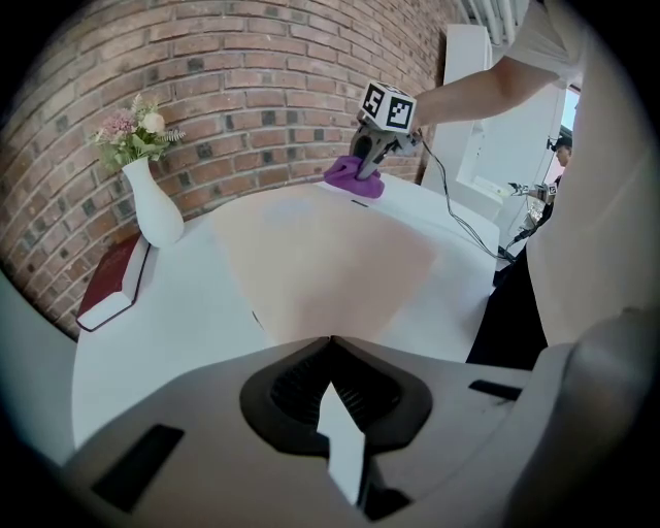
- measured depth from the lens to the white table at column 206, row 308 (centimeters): 18
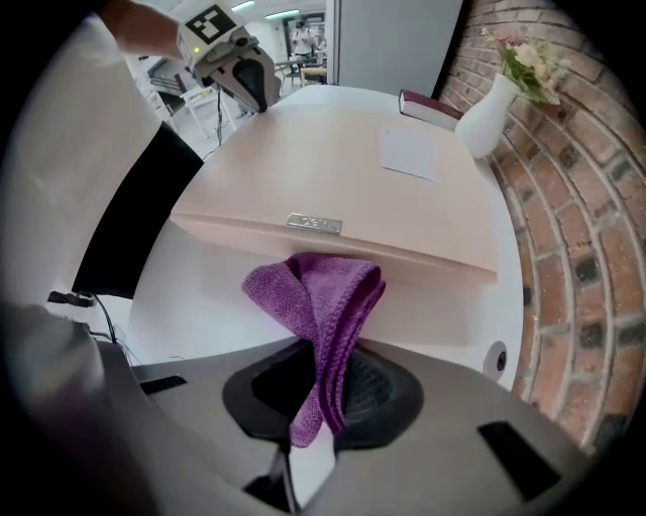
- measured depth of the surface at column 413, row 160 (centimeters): 12
